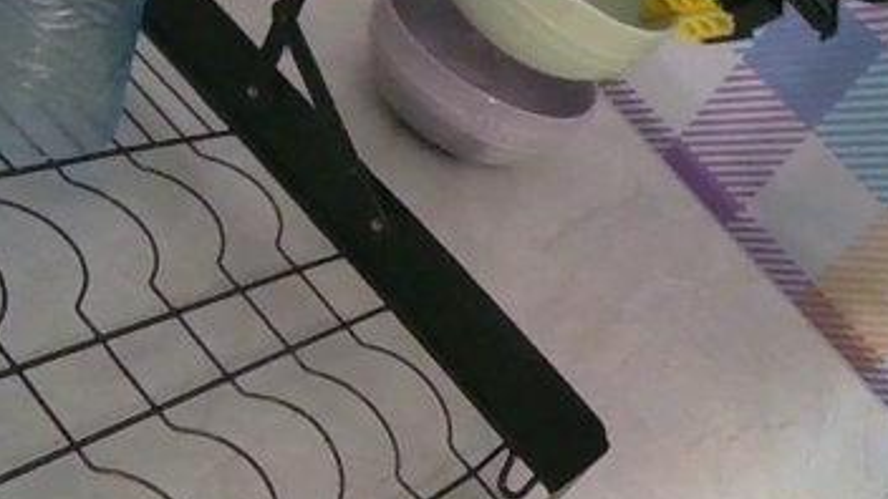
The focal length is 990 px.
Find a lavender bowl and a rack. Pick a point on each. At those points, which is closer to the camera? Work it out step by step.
Lavender bowl: at (465, 97), depth ≈ 58.1 cm
Rack: at (134, 429), depth ≈ 37.9 cm
Compare the depths: 37.9 < 58.1
Closer: rack
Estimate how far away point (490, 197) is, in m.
0.637
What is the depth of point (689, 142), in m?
0.880
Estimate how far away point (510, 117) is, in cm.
58.9
